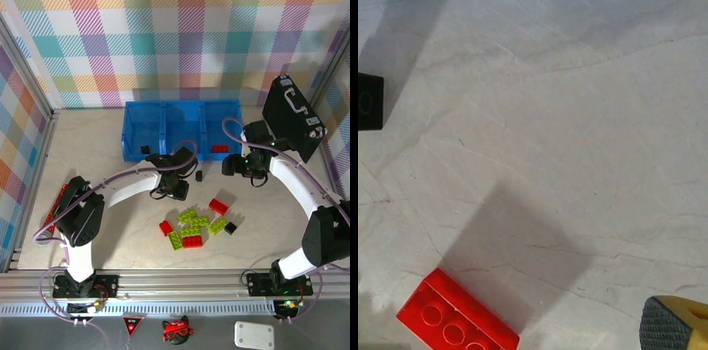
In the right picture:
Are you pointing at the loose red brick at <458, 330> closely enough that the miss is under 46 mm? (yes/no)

no

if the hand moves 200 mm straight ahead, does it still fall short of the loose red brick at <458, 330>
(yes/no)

no

